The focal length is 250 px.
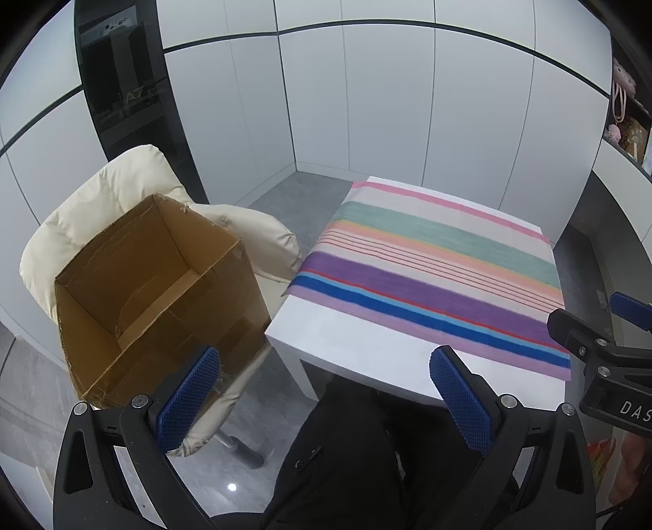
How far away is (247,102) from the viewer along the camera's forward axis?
1.073m

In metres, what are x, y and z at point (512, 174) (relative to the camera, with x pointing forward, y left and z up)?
(0.916, -0.953, 0.511)

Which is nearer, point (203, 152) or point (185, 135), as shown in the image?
point (185, 135)

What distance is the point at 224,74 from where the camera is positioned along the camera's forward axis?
857 millimetres

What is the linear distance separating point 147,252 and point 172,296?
0.117 metres

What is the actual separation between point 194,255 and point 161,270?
11.4cm

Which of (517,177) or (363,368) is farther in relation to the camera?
(517,177)

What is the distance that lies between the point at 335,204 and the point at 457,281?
1.065 metres

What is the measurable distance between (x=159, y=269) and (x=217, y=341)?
0.303m

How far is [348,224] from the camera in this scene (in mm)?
541

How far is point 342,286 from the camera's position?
1.424ft

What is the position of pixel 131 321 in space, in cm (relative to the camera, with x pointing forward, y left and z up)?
(44.0, 43.8, -10.5)

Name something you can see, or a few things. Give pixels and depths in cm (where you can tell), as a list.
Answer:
- cream padded chair (93,199)
- open cardboard box (163,293): 49.6 cm

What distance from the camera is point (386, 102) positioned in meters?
1.036

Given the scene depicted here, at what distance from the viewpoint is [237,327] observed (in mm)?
331

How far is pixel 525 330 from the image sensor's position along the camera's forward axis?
33.6cm

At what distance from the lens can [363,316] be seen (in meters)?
0.394

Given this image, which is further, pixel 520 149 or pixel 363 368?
pixel 520 149
